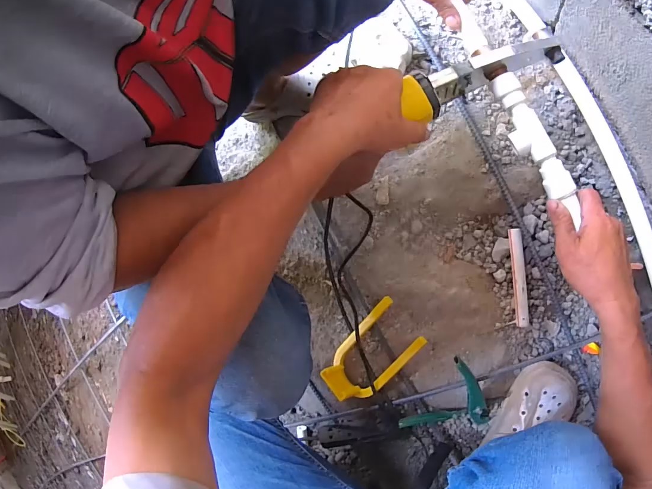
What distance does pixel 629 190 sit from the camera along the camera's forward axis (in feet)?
1.14

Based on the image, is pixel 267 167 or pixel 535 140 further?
pixel 535 140

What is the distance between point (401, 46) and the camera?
50.9cm

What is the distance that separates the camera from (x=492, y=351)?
53.4cm

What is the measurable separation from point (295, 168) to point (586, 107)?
1.281ft

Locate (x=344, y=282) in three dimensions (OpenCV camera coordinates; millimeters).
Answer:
(31, 62, 603)

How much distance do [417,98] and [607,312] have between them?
28.2 cm

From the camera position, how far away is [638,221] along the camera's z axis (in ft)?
1.14

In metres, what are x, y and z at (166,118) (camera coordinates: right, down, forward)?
(-0.144, -0.107, 0.286)

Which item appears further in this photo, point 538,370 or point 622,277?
point 538,370

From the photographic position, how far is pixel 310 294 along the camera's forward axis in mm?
651

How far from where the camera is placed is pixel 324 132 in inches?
10.47

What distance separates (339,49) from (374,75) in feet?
1.13

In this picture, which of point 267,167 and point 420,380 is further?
point 420,380

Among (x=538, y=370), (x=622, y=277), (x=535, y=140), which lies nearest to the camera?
(x=622, y=277)

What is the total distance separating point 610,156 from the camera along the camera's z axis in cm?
35.9

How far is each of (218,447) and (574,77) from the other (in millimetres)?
665

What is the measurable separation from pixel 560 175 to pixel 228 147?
59.4 centimetres

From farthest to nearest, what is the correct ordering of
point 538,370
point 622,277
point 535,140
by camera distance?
point 538,370
point 535,140
point 622,277

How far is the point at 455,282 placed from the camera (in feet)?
1.79

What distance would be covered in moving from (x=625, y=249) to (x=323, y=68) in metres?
0.51

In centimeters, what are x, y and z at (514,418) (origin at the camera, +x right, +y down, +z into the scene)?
(28.5, 27.8, 47.6)

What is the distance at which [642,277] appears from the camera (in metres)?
0.41
